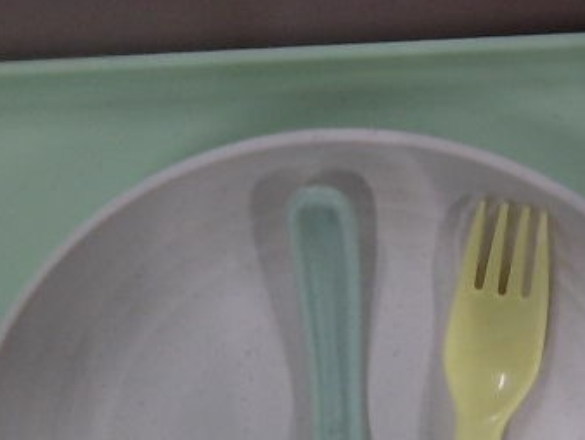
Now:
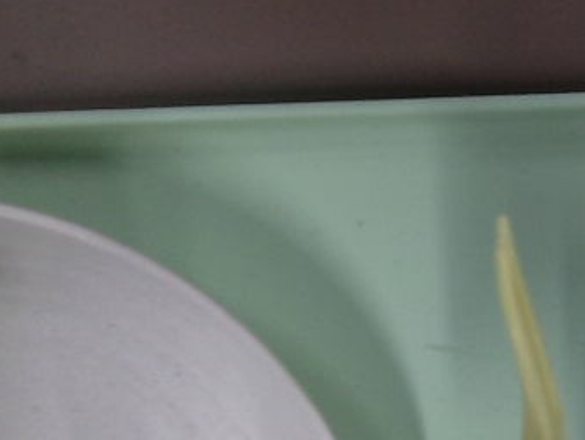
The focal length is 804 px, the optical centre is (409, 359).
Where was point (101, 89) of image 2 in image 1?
[471, 22]
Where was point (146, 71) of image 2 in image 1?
[517, 5]
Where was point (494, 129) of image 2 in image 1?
out of view
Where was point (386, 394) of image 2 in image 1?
out of view
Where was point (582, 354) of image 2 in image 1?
out of view
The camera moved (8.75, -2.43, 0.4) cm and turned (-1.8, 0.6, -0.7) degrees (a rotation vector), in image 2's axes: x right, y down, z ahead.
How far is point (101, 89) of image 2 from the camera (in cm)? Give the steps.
Same point in image 1: (471, 22)
Lens distortion: small
Without the rotation = (471, 22) rotated by (1.8, -0.6, 0.7) degrees = (468, -7)
Parallax in x = 468 - 101 = 367 px
Pixels from centre = 468 - 409 = 59 px
Depth = (focal length × move right - pixels from centre × move ahead) / parallax = (804 × 8.75 - 59 × 0.4) / 367 = (7035 - 23.6) / 367 = 7011.4 / 367 = 19.1 cm
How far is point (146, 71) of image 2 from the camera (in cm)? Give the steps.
Same point in image 1: (517, 5)
Lens distortion: small
Without the rotation = (517, 5) rotated by (1.8, -0.6, 0.7) degrees = (514, -24)
Parallax in x = 514 - 146 = 368 px
Pixels from centre = 514 - 409 = 105 px
Depth = (focal length × move right - pixels from centre × move ahead) / parallax = (804 × 8.75 - 105 × 0.4) / 368 = (7035 - 42) / 368 = 6993 / 368 = 19.0 cm
